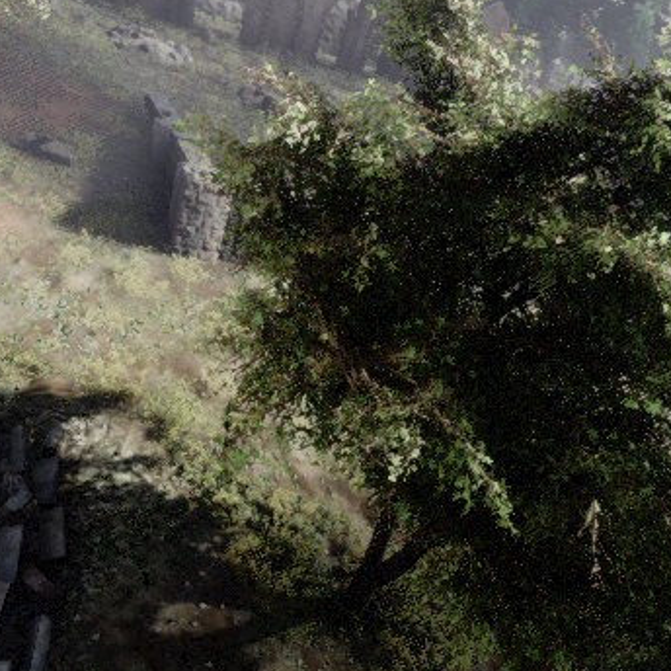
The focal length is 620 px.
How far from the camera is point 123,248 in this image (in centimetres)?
1714

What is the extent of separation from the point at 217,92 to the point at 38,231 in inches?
634

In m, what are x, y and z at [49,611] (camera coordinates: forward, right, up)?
(9.33, -3.96, -3.83)

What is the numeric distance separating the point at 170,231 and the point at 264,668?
39.4ft

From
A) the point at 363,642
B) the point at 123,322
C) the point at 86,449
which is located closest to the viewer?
the point at 363,642

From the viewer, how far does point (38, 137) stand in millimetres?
18953

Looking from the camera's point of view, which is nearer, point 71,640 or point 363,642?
point 71,640

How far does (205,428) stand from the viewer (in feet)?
42.5

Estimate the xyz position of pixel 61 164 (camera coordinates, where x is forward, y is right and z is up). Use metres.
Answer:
(19.03, -8.10, 5.17)

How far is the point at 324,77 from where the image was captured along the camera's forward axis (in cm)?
3860

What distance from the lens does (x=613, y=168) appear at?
20.0 feet

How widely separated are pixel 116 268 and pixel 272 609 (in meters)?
9.64

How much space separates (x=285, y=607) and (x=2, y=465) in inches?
200

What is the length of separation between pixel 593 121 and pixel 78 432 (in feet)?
33.5

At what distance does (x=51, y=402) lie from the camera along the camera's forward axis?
12.3 metres

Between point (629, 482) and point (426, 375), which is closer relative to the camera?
point (629, 482)

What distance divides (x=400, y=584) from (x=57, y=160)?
15.7 metres

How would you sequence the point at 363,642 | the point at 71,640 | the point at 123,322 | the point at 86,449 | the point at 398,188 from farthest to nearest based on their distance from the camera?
1. the point at 123,322
2. the point at 86,449
3. the point at 363,642
4. the point at 71,640
5. the point at 398,188

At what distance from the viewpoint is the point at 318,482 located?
13228 mm

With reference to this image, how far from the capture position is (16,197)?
16.8 m

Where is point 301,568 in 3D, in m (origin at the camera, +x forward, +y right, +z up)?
(10.94, -0.53, -3.92)

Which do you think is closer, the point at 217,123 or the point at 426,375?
the point at 426,375

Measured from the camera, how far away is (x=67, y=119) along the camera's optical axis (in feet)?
70.5
